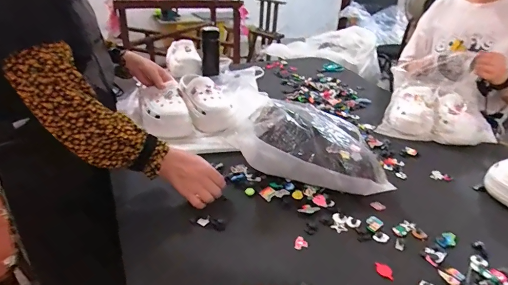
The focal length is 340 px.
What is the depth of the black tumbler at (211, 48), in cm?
115.3
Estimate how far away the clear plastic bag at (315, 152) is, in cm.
76.0
